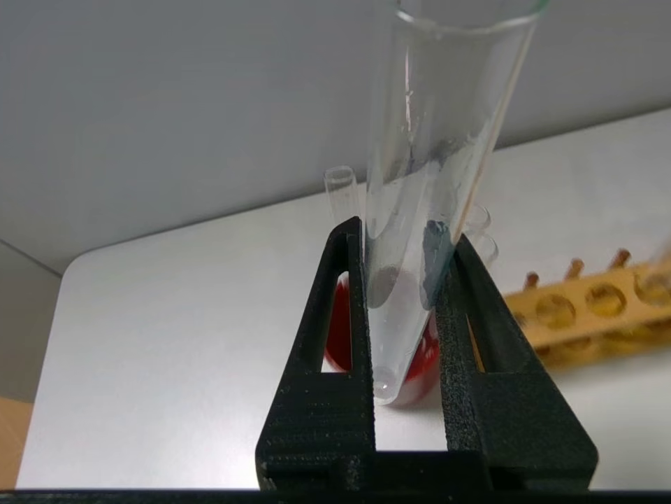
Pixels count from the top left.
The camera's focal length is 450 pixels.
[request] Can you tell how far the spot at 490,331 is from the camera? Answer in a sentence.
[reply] I'd estimate 9.0 cm.
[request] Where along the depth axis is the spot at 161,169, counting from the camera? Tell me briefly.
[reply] Close to 42.0 cm.
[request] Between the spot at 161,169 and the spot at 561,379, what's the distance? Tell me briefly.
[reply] Estimated: 37.9 cm.
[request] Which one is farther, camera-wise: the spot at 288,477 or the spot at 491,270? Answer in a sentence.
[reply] My answer is the spot at 491,270.
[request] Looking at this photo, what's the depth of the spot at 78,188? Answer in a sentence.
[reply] I'd say 42.7 cm.
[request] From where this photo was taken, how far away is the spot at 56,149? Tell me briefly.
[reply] Estimated at 38.5 cm.
